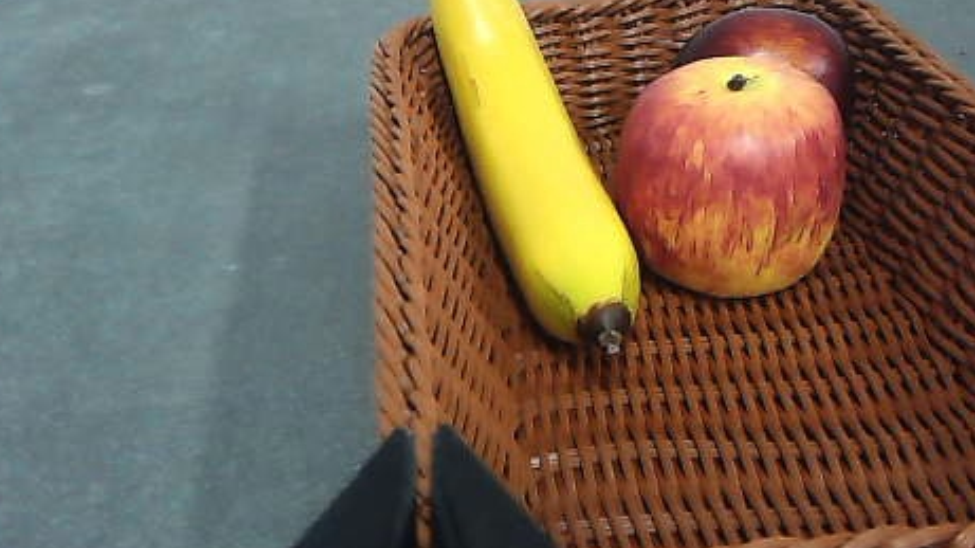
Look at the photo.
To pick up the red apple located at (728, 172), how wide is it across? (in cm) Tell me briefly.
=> Somewhere near 6.8 cm.
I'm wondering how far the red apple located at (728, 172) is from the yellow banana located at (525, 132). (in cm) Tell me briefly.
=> About 7.3 cm, straight-line.
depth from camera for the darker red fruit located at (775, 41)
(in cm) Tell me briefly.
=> I'd estimate 33.1 cm.
